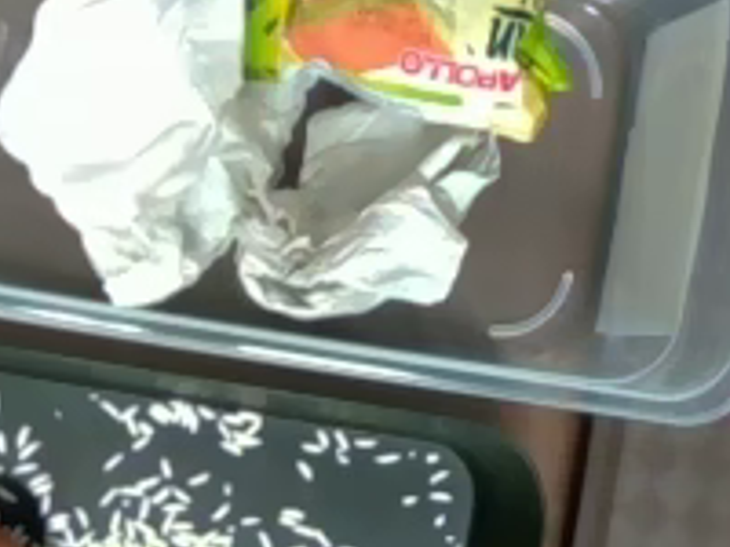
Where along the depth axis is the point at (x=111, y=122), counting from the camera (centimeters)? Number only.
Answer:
30.7
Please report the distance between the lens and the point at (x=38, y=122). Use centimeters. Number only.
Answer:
31.3
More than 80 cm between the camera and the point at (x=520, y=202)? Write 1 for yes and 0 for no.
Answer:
0
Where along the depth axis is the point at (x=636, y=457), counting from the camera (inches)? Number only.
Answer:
14.0
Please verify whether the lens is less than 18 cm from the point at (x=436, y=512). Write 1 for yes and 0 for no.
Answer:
0
